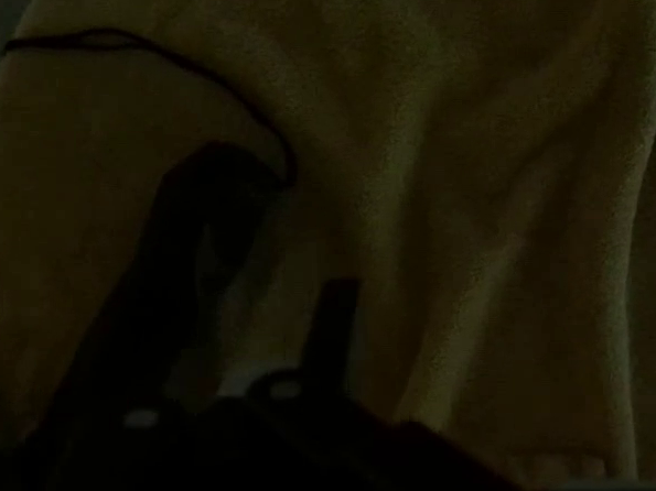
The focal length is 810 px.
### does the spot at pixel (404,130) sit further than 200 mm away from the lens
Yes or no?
yes

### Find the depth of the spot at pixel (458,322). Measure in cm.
Around 54.0 cm.

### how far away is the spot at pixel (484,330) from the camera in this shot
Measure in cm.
Close to 54.4 cm.

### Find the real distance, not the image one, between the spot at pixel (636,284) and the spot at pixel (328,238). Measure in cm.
Close to 21.1 cm.

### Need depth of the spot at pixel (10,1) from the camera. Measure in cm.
That's 147.6 cm.

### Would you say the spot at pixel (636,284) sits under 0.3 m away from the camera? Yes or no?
no

